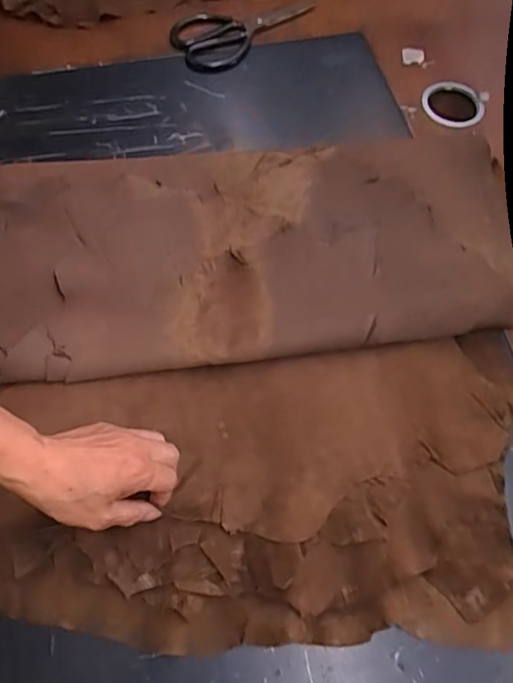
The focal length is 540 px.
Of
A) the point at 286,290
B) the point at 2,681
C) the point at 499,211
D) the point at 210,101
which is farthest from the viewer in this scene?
the point at 210,101

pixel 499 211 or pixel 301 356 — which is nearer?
pixel 301 356

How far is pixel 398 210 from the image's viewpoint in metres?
0.64

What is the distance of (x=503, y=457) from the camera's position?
547 mm

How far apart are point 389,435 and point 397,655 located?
19.4 cm

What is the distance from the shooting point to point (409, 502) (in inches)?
20.27

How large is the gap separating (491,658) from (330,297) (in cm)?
36.5

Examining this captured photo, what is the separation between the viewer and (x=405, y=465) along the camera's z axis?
0.53 m

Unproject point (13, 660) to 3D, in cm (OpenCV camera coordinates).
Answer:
(-20.8, 27.4, 46.2)

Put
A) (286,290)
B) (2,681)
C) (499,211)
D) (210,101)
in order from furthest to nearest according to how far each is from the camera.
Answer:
(210,101) → (499,211) → (286,290) → (2,681)

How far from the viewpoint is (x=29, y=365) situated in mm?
540

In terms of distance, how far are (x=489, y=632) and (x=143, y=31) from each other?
0.95 m

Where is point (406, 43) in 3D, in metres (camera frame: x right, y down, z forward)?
(0.247, -0.490, 0.884)

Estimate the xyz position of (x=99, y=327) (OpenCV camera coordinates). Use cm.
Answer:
(-16.4, -1.5, 56.0)

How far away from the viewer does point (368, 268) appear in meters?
0.60

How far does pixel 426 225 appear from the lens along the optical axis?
638 mm

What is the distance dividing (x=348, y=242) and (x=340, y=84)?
13.89 inches

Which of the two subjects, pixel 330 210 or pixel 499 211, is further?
pixel 499 211

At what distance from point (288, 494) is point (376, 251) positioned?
0.933ft

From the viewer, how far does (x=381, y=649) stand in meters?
0.47

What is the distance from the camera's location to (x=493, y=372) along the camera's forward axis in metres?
0.59

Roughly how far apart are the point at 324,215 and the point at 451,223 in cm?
16.4
